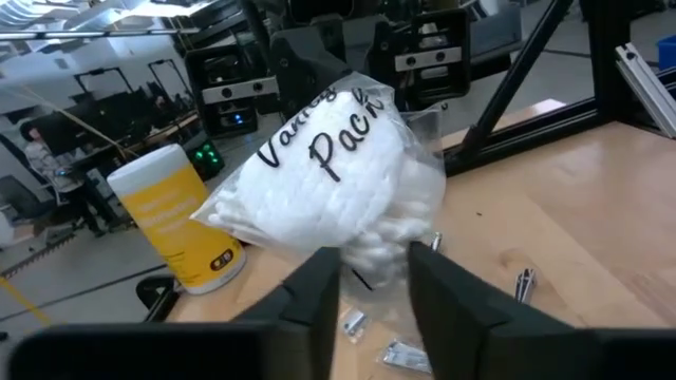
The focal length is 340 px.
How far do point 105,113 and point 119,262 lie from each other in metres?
1.978

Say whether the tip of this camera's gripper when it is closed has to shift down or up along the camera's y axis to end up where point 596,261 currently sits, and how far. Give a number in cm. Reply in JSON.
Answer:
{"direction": "down", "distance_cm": 4.3}

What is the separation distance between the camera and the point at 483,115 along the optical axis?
1.685 feet

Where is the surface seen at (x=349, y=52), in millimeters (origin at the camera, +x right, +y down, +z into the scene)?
(4, -76, 183)

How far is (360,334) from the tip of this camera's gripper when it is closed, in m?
0.261

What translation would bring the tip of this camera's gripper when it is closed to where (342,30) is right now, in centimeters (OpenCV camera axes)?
(-0.9, -11.4, 8.8)

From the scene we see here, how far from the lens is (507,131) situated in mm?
553

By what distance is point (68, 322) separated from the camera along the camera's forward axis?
8.472ft

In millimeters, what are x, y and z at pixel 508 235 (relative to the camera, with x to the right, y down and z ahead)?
(188, 47, 381)

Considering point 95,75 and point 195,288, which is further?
point 95,75

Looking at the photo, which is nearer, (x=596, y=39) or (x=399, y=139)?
(x=399, y=139)

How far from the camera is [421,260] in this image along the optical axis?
0.091 metres

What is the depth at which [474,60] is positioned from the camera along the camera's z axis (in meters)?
0.890

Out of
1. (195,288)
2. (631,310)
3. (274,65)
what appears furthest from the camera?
(195,288)

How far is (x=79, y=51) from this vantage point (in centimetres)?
470.3

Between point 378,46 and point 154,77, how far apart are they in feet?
19.249

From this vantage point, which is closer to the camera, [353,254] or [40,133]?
[353,254]

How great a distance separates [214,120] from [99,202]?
16.423 feet

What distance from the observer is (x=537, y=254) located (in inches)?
13.42

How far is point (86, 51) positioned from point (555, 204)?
6.108 metres

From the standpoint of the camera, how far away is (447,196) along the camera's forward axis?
0.499 metres

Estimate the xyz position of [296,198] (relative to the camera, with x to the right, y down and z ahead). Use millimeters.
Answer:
(-14, 2, 109)

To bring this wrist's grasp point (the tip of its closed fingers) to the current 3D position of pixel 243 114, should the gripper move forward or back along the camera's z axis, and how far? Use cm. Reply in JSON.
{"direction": "forward", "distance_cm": 11.9}

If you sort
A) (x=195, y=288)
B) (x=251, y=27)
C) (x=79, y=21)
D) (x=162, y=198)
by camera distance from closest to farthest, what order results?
(x=162, y=198), (x=195, y=288), (x=251, y=27), (x=79, y=21)

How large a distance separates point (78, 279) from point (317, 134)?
4.164 m

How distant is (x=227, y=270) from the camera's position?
20.51 inches

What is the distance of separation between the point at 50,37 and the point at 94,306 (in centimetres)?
400.2
